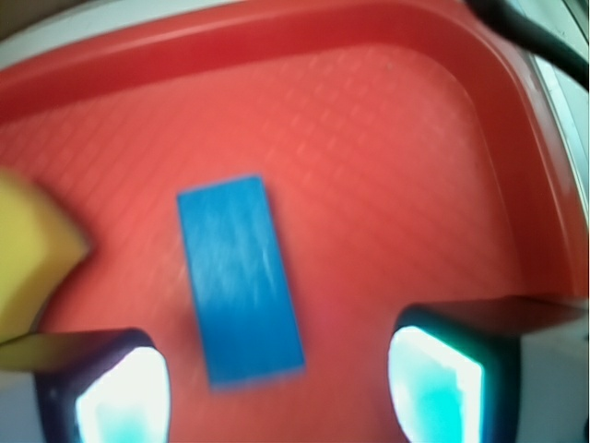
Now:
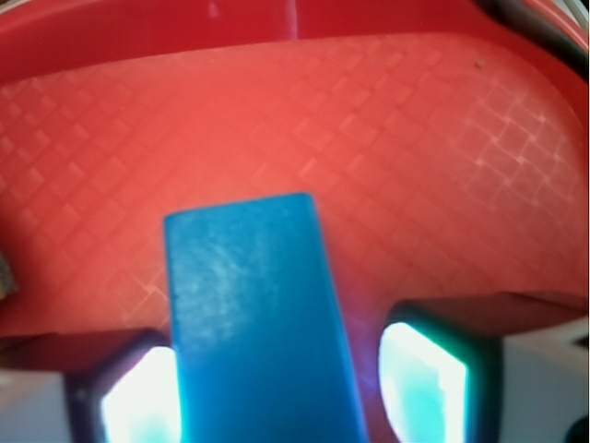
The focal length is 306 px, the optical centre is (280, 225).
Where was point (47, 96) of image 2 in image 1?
[90, 116]
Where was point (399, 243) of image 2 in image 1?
[332, 197]
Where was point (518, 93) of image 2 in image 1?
[419, 85]
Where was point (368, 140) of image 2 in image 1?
[310, 131]
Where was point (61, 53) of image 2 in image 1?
[95, 85]
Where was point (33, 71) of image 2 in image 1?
[75, 98]
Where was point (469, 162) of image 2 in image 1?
[379, 140]
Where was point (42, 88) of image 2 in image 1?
[85, 110]
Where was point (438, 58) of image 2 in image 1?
[359, 66]
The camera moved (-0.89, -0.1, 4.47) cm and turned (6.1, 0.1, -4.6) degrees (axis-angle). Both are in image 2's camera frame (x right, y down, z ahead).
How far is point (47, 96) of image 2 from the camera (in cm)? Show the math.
In image 1: (90, 116)
Lens distortion: too large to triangulate
Depth ≈ 8.3 cm
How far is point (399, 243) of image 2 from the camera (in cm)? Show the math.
In image 1: (332, 197)
Lens distortion: small
Without the rotation = (332, 197) rotated by (-6.1, -0.1, 4.6) degrees = (332, 234)
Parallax in x = 332 - 399 = -67 px
Pixels from centre = 332 - 280 = 52 px
Depth = (focal length × move right - pixels from centre × move ahead) / parallax = (306 × (-0.89) - 52 × 4.47) / (-67) = (-272.34 - 232.44) / (-67) = -504.78 / (-67) = 7.5 cm
